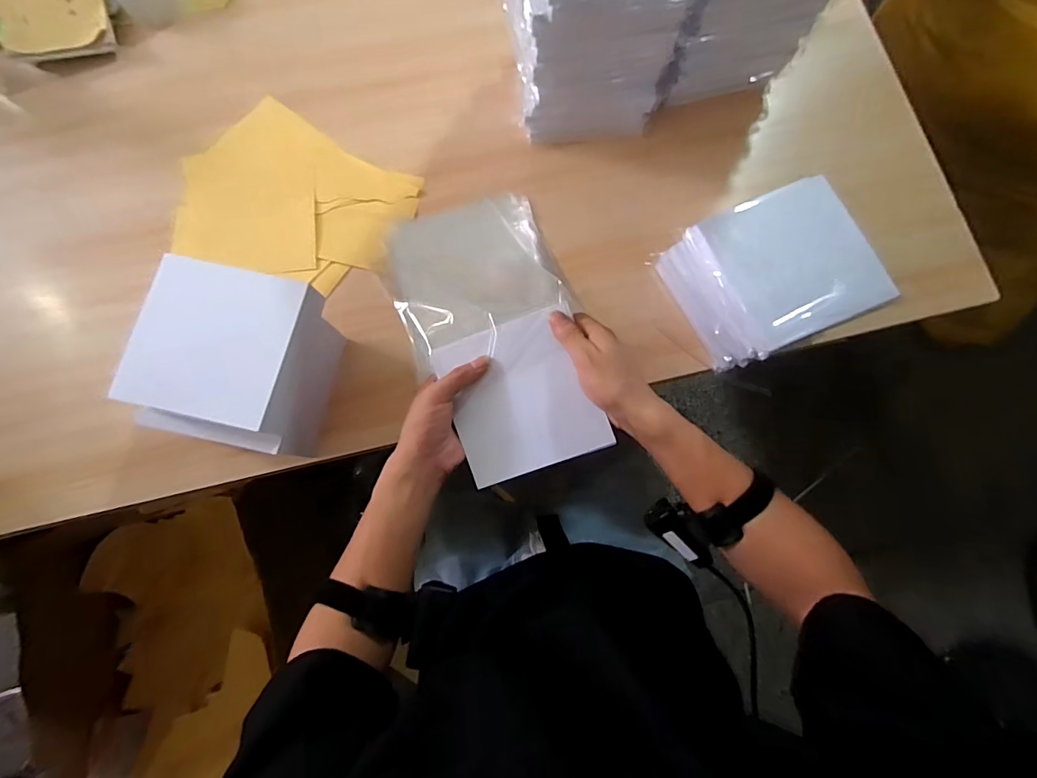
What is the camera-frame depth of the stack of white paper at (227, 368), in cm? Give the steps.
Edge pixels: (130, 333), (334, 380)
Real size parallel to the image plane ≈ 22.5 cm
Size in the image = √((334 − 130)² + (380 − 333)²) = 209 px
Focal length ≈ 470 px
Depth = focal length × real size ÷ size in the image = 470 × 22.5 ÷ 209 = 50.6 cm
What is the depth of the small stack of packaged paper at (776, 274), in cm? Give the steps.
Edge pixels: (681, 311), (862, 230)
Real size parallel to the image plane ≈ 22.2 cm
Size in the image = √((862 − 681)² + (311 − 230)²) = 198 px
Depth = focal length × real size ÷ size in the image = 470 × 22.2 ÷ 198 = 52.7 cm
